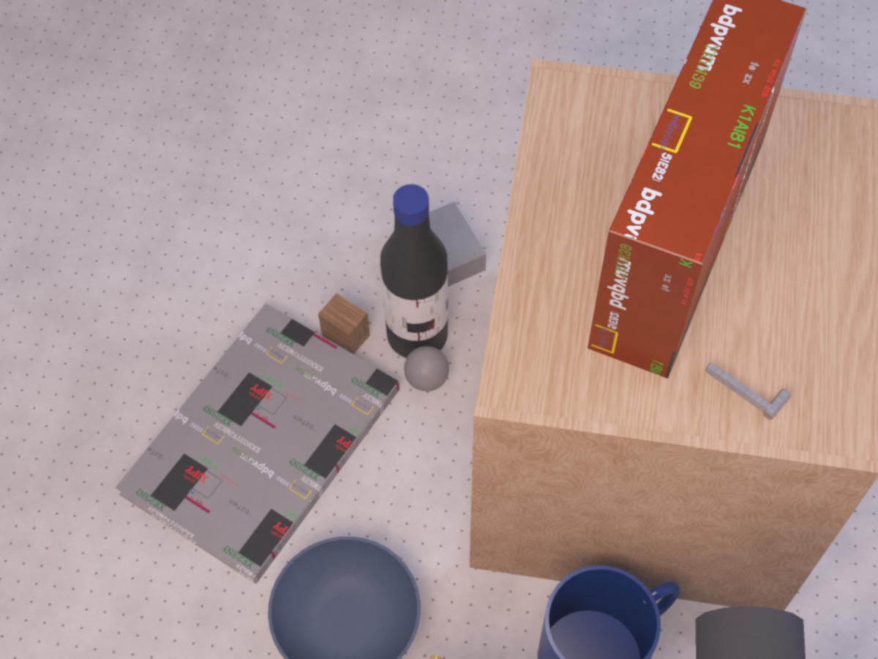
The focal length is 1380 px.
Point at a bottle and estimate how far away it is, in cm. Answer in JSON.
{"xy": [414, 276], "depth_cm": 119.8}
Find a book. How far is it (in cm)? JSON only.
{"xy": [259, 441], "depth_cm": 126.9}
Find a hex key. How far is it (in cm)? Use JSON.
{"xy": [749, 395], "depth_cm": 94.6}
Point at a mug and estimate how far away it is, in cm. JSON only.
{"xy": [603, 616], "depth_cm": 120.1}
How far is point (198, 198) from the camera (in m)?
1.419
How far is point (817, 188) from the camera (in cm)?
103.7
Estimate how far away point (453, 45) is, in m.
1.513
